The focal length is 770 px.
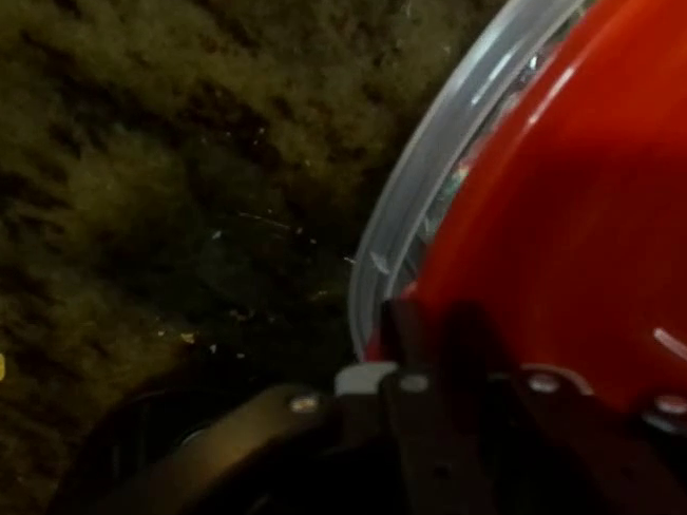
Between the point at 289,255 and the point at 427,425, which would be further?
the point at 289,255

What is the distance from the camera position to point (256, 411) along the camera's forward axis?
118 mm

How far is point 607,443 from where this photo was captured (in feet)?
0.349

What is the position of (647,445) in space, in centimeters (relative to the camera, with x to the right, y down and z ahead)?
(4.0, 2.5, 10.6)

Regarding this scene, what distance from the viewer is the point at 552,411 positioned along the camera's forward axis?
12.2cm

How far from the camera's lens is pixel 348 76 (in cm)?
25.7

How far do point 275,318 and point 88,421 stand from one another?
3.65 inches

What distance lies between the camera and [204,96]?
0.255m

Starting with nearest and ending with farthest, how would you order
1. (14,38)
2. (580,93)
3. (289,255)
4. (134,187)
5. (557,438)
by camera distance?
(557,438), (580,93), (14,38), (134,187), (289,255)

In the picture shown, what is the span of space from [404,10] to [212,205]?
92 mm

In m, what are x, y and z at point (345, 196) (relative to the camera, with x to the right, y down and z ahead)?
(0.000, -0.022, 0.278)

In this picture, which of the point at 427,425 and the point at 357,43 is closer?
the point at 427,425

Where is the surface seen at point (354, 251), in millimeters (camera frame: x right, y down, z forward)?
(4, -2, 289)

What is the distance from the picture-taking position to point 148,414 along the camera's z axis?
278mm

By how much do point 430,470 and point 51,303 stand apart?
0.732 feet

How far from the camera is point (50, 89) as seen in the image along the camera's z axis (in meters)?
0.247

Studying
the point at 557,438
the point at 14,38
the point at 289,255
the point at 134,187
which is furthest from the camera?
the point at 289,255

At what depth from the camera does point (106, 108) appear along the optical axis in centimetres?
25.2

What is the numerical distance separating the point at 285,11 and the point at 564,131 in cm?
12.3

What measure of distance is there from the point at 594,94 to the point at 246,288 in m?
0.171

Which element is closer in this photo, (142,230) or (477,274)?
(477,274)

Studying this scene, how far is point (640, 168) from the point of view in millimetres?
165
